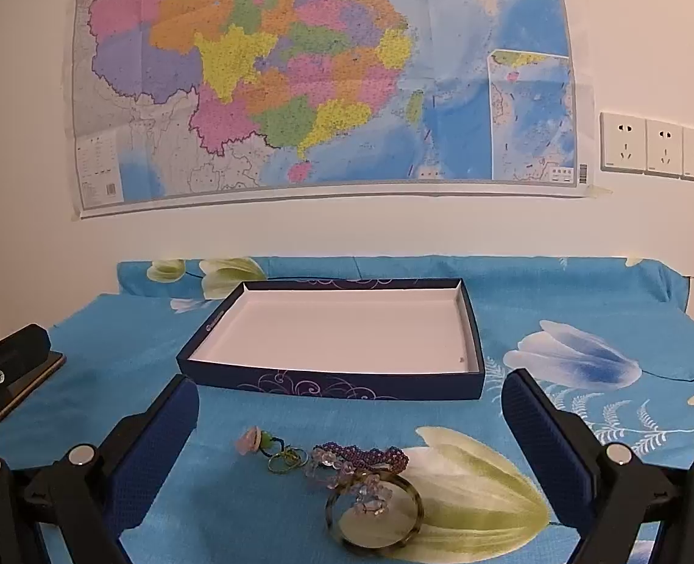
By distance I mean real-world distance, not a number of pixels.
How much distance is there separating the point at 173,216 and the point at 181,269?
0.310 feet

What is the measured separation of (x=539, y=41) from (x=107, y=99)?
74.2 cm

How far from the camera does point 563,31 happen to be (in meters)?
0.383

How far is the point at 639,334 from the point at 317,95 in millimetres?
539

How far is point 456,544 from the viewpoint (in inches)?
7.14

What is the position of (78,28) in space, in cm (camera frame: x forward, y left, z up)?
(48.9, 56.2, 52.4)

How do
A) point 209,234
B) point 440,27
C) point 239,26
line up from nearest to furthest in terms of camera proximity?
point 440,27, point 239,26, point 209,234

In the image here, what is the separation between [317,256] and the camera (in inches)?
22.74

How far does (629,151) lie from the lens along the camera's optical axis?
1.388 feet

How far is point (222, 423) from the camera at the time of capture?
30.3 cm

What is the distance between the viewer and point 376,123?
489 millimetres

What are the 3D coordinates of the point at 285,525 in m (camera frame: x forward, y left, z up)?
(0.206, 0.040, -0.160)

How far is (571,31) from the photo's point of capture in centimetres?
38.0

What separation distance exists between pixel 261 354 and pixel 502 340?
27.2cm

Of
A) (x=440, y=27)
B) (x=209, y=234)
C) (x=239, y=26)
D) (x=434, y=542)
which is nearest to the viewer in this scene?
(x=434, y=542)

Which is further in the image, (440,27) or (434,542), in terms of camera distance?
(440,27)

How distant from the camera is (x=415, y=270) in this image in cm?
53.5

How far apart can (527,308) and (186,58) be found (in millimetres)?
643

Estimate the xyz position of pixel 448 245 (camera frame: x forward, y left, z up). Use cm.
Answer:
(53.5, -15.0, 5.4)

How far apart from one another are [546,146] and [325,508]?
0.515 m

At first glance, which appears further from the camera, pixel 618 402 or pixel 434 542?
pixel 618 402

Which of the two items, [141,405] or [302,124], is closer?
[141,405]

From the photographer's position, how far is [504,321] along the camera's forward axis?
428 millimetres
